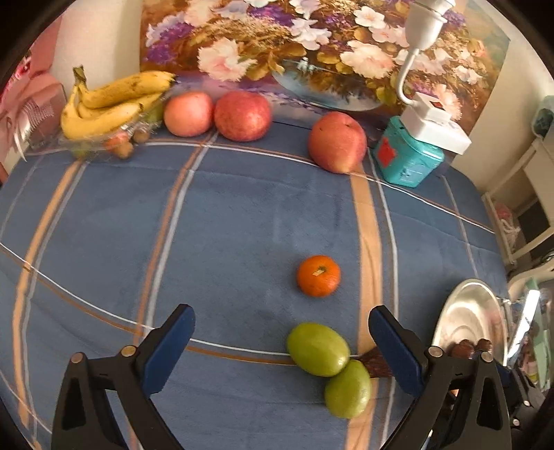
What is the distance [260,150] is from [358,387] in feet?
0.93

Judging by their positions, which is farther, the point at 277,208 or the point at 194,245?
the point at 277,208

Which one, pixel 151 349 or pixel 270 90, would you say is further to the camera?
pixel 270 90

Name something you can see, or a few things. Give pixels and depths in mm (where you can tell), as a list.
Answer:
- steel plate (467, 312)
- tangerine (319, 276): 173 mm

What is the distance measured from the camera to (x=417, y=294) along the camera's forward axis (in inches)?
8.16

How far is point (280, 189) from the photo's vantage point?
23.5 cm

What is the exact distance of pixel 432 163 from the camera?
0.770 feet

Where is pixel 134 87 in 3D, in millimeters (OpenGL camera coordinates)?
(-190, 203, -171)

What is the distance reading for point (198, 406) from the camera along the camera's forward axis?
0.13m

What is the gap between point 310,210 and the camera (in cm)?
22.8

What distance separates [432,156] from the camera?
223 millimetres

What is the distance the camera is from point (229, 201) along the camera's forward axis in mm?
217

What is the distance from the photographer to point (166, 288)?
17.1cm

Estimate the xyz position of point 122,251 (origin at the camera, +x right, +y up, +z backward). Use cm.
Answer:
(-16.1, -0.9, -17.5)

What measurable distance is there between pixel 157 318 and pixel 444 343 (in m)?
0.32

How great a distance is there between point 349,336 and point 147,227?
228 mm

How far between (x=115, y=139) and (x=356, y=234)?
33.2 centimetres

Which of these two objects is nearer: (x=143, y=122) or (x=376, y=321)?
(x=376, y=321)
